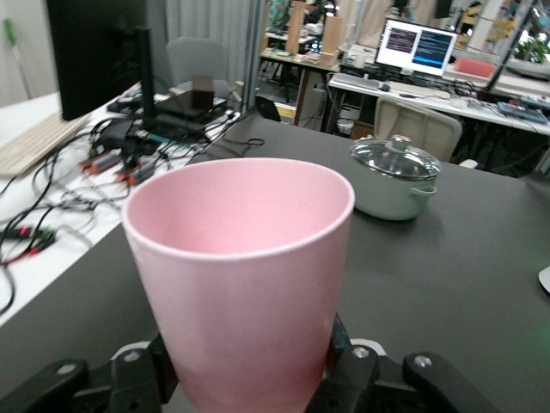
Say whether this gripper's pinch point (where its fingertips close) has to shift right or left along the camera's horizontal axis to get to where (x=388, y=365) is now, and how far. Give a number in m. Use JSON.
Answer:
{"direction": "right", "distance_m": 0.047}

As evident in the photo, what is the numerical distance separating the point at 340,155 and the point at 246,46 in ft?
1.843

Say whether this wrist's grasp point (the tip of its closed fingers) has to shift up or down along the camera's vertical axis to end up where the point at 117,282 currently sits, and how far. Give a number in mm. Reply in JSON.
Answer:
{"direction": "down", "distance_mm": 65}

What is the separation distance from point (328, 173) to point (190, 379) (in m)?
0.082

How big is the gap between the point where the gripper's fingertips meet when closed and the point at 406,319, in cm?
53.2

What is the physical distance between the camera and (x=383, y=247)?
0.787m

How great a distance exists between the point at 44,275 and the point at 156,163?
445 mm

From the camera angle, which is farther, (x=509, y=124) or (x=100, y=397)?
(x=509, y=124)

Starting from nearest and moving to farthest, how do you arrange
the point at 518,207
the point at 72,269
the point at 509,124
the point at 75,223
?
1. the point at 72,269
2. the point at 75,223
3. the point at 518,207
4. the point at 509,124

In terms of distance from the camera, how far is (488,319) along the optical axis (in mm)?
645

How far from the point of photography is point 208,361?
3.72 inches

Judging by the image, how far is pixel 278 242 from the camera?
13.6cm

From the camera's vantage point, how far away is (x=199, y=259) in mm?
75

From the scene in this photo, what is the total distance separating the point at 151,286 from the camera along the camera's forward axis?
9.0cm

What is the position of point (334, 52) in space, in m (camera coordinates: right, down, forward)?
(0.447, -1.238, 2.597)

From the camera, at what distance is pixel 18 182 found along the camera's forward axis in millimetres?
783

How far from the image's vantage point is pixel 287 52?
108.04 inches

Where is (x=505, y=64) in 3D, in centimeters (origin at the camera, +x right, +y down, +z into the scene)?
(173.6, -111.1, 251.2)

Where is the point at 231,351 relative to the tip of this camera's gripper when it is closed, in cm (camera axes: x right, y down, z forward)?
(-0.2, -2.4, -7.5)

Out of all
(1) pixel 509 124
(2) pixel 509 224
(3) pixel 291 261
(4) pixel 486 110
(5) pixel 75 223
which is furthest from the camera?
(4) pixel 486 110

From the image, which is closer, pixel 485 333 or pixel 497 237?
pixel 485 333

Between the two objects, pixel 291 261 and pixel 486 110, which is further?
pixel 486 110

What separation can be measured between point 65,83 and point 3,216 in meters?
0.310

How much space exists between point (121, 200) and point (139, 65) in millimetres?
413

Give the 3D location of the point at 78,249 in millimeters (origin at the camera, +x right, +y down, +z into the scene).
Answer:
(-384, 75, 638)

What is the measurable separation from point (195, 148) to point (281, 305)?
102.3 cm

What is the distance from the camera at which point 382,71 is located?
8.381 ft
